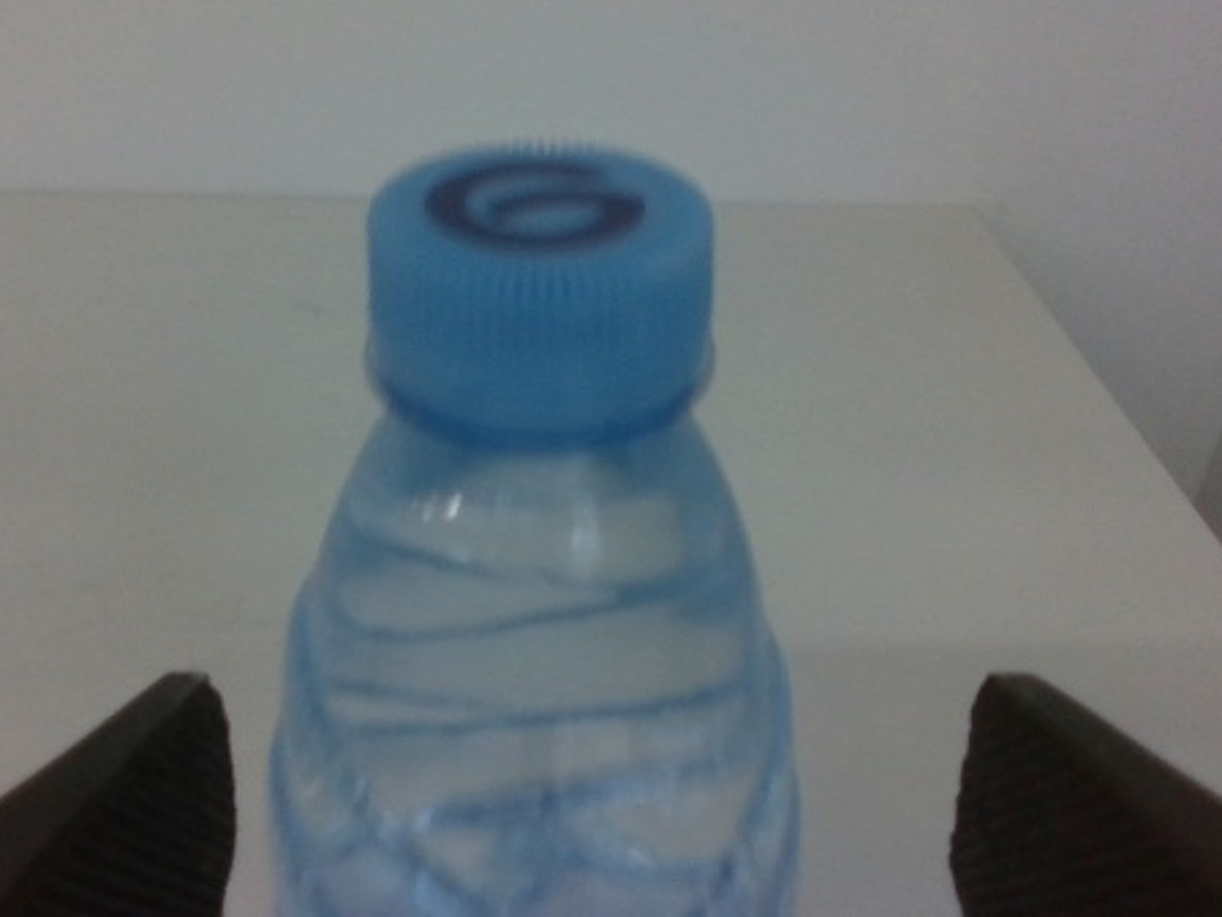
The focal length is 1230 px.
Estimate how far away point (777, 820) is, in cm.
24.9
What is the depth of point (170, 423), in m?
0.373
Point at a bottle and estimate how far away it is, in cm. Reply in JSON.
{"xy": [640, 809], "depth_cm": 25.3}
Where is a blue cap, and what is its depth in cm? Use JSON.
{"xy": [496, 371], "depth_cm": 40.1}
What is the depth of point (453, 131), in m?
0.496
